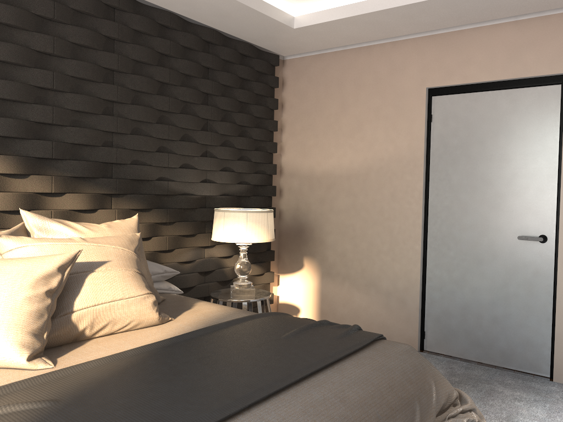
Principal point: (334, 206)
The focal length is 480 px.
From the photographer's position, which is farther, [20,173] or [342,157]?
[342,157]

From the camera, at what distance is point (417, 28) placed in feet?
12.0

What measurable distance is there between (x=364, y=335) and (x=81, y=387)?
1162 mm

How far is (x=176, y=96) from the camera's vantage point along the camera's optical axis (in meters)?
3.52

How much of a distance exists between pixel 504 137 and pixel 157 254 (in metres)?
2.64

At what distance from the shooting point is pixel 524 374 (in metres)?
3.41

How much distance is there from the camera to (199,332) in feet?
6.59

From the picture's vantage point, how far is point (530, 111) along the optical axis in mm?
3419

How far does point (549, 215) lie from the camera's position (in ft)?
11.0

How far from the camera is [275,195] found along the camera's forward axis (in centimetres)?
445

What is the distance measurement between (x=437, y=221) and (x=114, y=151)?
2.38 meters

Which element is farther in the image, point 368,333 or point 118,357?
point 368,333

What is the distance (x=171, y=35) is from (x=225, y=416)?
2.93 m

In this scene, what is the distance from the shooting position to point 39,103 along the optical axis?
2.75m

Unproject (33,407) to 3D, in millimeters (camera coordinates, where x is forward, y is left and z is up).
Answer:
(1317, 820, -550)

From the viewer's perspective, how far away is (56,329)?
5.99ft

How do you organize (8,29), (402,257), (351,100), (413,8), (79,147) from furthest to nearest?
1. (351,100)
2. (402,257)
3. (413,8)
4. (79,147)
5. (8,29)

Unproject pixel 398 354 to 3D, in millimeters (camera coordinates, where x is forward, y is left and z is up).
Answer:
(2067, -274, -635)

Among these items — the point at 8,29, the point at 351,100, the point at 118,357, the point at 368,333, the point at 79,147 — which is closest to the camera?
the point at 118,357

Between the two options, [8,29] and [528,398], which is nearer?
[8,29]

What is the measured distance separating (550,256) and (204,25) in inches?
123

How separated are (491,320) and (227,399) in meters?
2.62

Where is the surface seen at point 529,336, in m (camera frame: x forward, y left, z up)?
(3.43, -1.38, -0.93)
